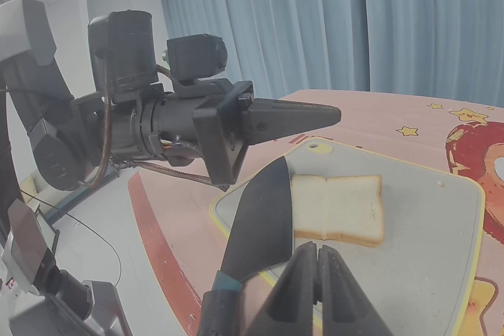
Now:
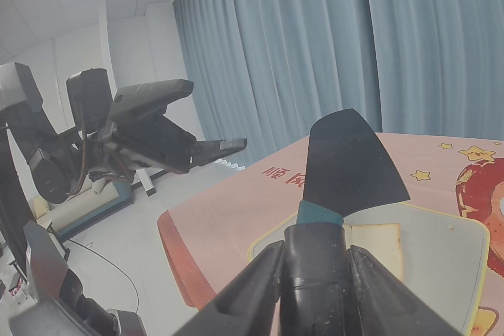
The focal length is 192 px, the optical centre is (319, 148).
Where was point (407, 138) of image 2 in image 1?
[395, 97]
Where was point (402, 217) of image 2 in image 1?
[384, 169]
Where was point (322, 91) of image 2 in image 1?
[309, 53]
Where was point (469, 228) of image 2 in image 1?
[462, 186]
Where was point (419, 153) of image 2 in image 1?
[407, 110]
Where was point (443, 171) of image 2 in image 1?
[432, 128]
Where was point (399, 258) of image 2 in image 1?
[379, 213]
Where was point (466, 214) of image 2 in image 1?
[457, 172]
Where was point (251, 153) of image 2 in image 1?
hidden
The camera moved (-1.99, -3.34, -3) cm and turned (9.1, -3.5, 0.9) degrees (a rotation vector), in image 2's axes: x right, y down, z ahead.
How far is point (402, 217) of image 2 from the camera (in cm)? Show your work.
In image 1: (384, 169)
Lens distortion: too large to triangulate
Depth ≈ 24.2 cm
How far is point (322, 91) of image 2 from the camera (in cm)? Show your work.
In image 1: (309, 53)
Lens distortion: too large to triangulate
Depth ≈ 129.6 cm
